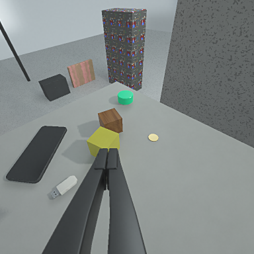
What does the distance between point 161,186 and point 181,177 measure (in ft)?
0.137

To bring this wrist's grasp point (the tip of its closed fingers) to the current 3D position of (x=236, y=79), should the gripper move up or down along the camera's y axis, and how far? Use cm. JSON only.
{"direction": "up", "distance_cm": 20.6}

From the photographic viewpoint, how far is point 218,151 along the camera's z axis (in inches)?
12.00

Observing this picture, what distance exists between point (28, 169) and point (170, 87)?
0.731 meters

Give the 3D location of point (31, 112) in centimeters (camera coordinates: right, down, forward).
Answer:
(-125.6, -18.8, 178.0)

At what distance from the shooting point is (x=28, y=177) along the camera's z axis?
0.254 meters

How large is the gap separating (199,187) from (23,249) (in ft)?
0.924

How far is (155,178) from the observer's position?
262 mm

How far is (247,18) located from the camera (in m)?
0.463

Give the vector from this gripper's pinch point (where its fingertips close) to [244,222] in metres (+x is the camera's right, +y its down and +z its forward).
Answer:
(0.186, 0.106, 0.078)

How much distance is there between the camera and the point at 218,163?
28.5cm

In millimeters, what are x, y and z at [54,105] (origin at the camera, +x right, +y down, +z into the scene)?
(-997, -296, 1887)

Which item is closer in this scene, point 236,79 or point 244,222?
point 244,222

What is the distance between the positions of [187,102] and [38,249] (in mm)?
770

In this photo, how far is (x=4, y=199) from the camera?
23.3 centimetres

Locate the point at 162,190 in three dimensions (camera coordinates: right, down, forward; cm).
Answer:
(5.9, 10.8, 24.7)

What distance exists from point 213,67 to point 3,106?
245.4 centimetres

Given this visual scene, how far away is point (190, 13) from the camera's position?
0.555 m

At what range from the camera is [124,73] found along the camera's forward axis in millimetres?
1930

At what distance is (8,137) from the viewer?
33.7 centimetres

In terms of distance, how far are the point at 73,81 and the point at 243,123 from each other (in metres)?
2.116
